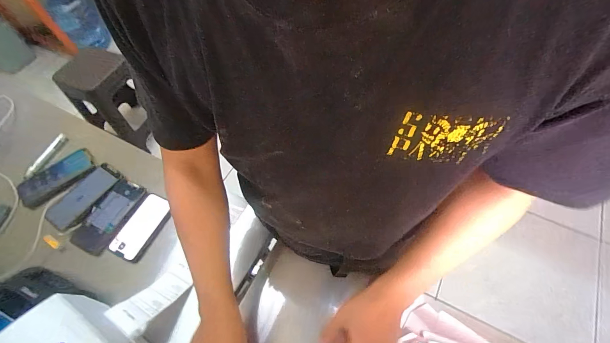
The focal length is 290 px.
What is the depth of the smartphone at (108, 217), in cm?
64.7
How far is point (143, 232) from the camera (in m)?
0.627
